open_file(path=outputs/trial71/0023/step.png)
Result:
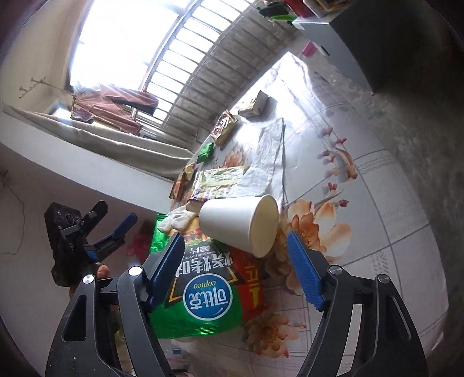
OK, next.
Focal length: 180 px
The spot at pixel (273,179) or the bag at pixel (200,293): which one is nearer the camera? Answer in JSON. {"value": "bag at pixel (200,293)"}
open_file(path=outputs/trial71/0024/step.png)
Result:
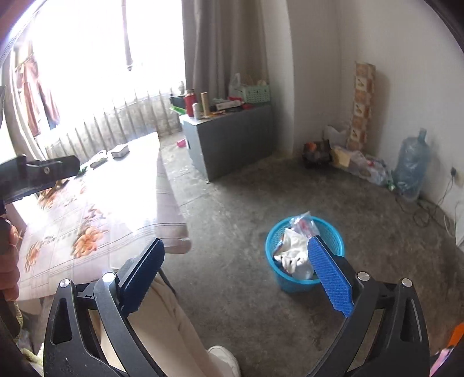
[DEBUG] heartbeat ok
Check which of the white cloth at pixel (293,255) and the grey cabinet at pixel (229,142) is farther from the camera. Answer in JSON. {"value": "grey cabinet"}
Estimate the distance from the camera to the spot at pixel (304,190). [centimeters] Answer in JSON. {"value_cm": 104.2}
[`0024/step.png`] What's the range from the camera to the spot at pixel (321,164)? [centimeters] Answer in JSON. {"value_cm": 112.6}
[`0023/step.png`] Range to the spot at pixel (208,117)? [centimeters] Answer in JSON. {"value_cm": 213.2}
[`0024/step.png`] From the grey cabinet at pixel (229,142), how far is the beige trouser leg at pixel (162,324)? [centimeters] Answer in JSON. {"value_cm": 105.7}
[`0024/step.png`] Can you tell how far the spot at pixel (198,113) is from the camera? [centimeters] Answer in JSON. {"value_cm": 101.6}
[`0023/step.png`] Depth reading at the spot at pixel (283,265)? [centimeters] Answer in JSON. {"value_cm": 20.6}
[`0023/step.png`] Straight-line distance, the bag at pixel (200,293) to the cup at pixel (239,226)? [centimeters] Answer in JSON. {"value_cm": 9.1}
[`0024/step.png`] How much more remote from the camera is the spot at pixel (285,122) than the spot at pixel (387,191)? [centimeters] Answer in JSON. {"value_cm": 33.5}
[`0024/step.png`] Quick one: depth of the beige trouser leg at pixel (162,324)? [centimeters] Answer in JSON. {"value_cm": 22.6}
